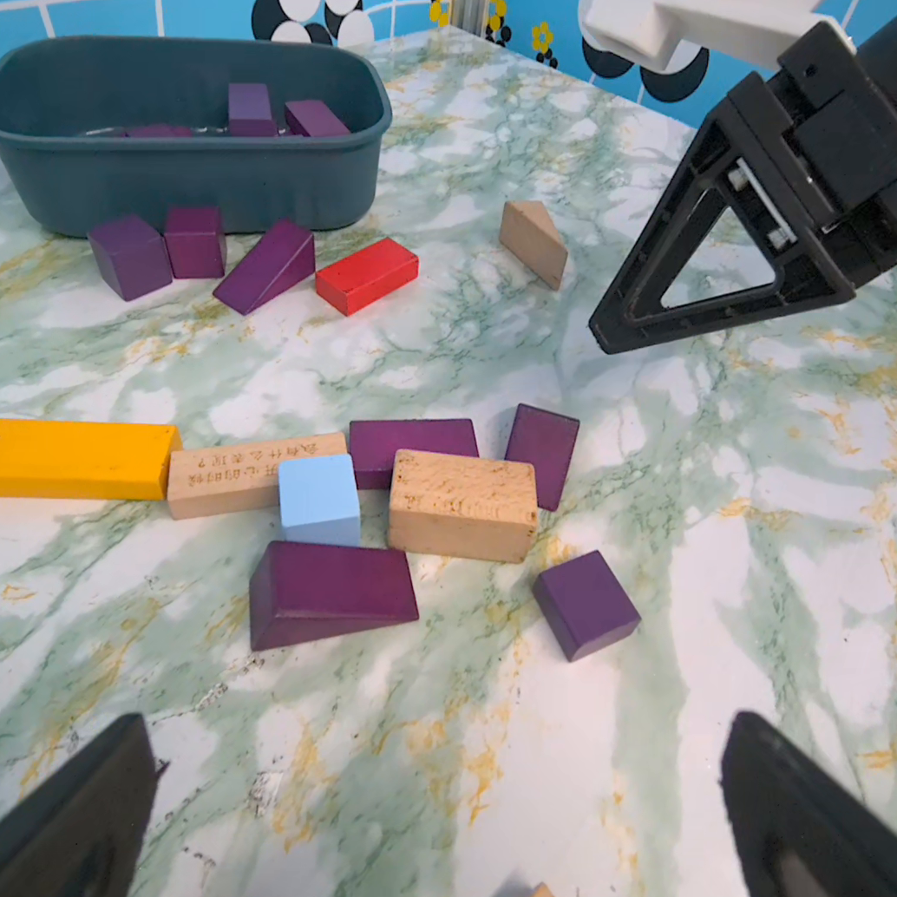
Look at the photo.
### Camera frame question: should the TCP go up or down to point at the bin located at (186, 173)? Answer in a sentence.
As shown by the wrist cam, the gripper reaches the bin in aim by moving up.

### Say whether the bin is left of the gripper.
Yes.

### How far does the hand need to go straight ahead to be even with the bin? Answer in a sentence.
Only counting the approach direction, the bin is forward of the fingertip plane by 0.304 meters.

